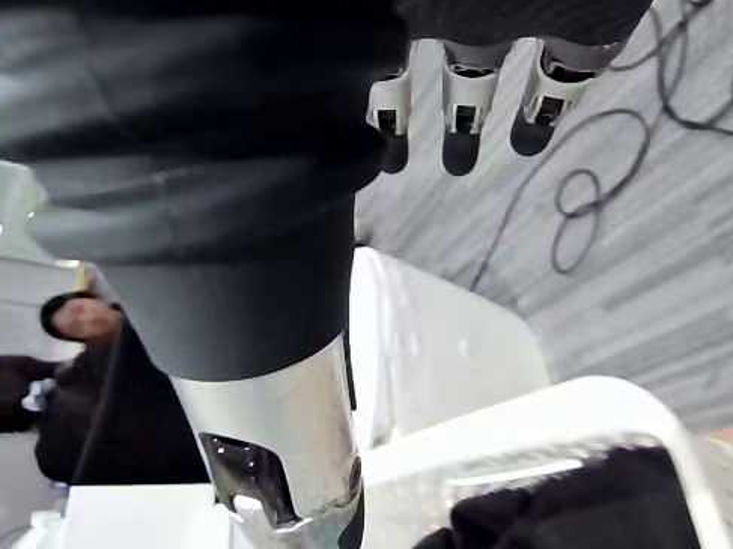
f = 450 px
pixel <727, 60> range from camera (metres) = 0.682
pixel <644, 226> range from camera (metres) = 0.771
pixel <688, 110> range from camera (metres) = 0.729
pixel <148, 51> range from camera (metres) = 0.039
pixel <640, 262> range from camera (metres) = 0.767
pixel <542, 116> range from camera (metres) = 0.156
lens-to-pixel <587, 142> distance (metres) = 0.913
